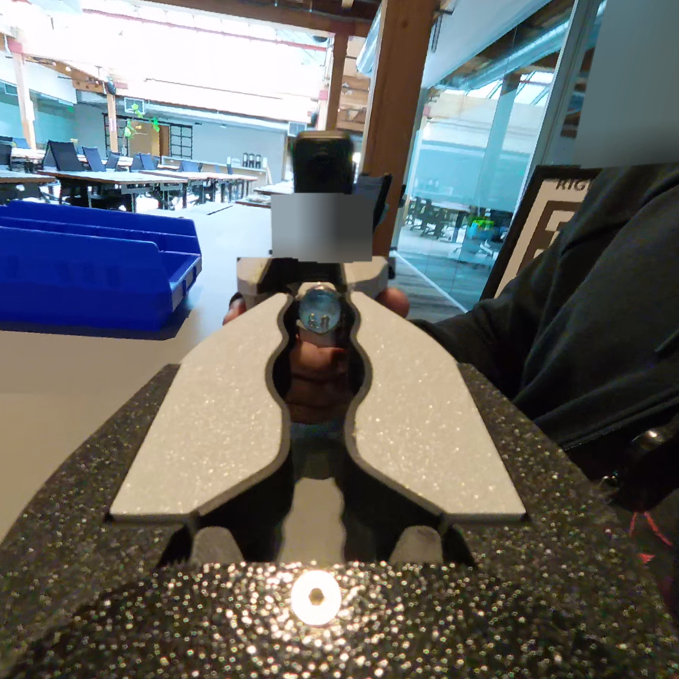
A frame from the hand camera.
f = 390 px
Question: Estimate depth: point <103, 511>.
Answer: 6.2 centimeters

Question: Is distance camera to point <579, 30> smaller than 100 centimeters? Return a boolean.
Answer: False

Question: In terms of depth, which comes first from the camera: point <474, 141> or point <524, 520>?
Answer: Point <524, 520>

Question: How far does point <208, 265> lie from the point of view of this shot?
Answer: 75.8 centimeters

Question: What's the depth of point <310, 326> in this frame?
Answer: 13.5 centimeters

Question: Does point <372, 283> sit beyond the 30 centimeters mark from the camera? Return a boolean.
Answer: False

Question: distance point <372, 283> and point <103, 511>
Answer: 13.4 centimeters

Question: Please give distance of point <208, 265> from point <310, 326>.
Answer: 68.7 centimeters

